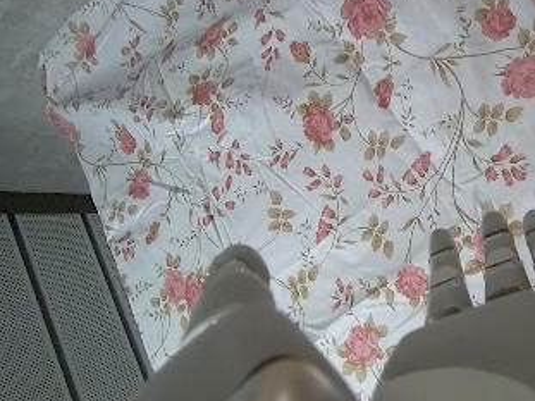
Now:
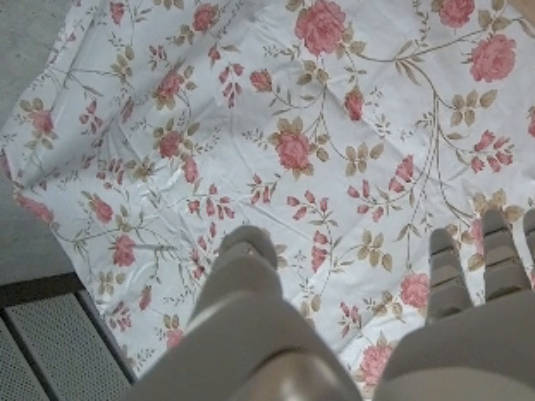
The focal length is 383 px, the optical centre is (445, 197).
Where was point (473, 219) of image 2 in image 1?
[478, 226]
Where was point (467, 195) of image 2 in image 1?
[476, 201]
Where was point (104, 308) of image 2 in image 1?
[111, 235]
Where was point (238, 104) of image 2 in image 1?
[274, 68]
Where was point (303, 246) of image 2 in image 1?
[311, 217]
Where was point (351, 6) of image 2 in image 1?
out of view
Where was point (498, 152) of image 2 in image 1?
[513, 167]
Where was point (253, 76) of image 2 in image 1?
[293, 45]
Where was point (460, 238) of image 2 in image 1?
[461, 241]
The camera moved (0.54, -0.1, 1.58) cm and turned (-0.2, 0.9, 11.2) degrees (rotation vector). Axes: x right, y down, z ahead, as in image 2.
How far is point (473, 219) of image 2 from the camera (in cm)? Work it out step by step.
Same point in image 1: (478, 226)
Lens distortion: small
Corrected for the turn = (478, 226) rotated by (0.2, -0.9, -11.2) degrees = (477, 218)
Shift in x = 477 - 473 = 4 px, too small to triangulate
Depth by eye ≈ 50.6 cm
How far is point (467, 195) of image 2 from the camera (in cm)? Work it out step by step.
Same point in image 1: (476, 201)
Lens distortion: small
Corrected for the turn = (476, 201) rotated by (0.2, -0.9, -11.2) degrees = (470, 194)
Shift in x = 470 - 467 = 3 px, too small to triangulate
Depth by eye ≈ 51.2 cm
